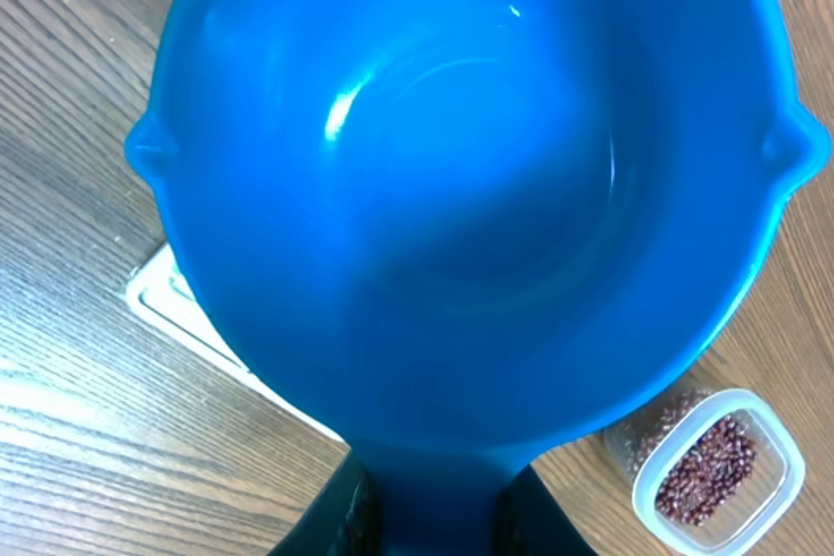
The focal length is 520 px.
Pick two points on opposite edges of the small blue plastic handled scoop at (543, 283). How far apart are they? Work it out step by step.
Actual size ≈ 8.2 cm
Edge pixels: (190, 283), (751, 283)
Size in the image = 751 - 190 = 561 px
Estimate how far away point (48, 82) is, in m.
0.21
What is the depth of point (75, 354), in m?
0.26
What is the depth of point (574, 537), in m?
0.06
